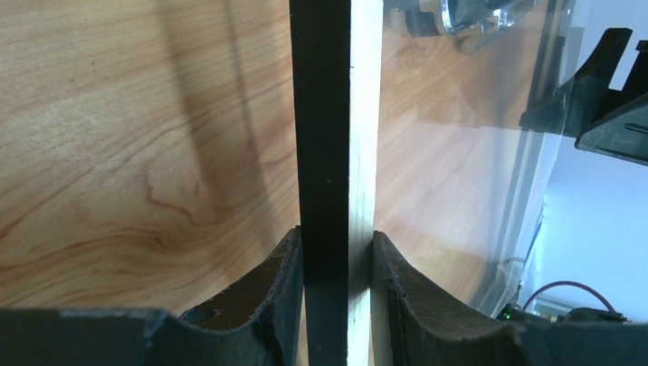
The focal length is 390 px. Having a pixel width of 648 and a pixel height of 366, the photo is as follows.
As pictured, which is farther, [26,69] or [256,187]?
[256,187]

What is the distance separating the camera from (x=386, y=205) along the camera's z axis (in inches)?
9.26

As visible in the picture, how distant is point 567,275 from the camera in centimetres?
78.6

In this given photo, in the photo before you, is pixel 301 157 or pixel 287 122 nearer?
pixel 301 157

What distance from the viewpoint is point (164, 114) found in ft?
0.389

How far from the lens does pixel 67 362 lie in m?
0.032

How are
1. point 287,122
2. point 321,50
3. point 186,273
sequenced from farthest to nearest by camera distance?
1. point 287,122
2. point 186,273
3. point 321,50

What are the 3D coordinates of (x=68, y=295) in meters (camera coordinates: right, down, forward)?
(-0.067, 0.030, 0.105)

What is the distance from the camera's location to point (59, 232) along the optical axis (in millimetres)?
101

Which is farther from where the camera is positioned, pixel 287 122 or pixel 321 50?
pixel 287 122

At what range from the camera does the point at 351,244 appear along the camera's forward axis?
0.121m

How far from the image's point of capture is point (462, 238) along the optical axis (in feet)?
1.190

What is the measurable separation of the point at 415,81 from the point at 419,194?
77 mm

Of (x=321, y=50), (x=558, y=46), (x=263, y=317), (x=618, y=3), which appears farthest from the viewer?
(x=618, y=3)

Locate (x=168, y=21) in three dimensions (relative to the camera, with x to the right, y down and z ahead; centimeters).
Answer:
(-4.5, -4.7, 11.5)

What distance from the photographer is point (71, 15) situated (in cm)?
9.7

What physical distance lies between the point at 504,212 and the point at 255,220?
0.398 meters

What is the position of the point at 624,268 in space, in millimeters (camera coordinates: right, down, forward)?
(571, 163, 707)

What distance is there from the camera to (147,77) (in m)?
0.113

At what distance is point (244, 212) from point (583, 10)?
34.5cm

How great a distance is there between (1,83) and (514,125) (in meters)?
0.465

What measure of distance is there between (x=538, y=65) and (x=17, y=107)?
0.388 meters

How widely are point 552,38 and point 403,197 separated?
0.220 meters
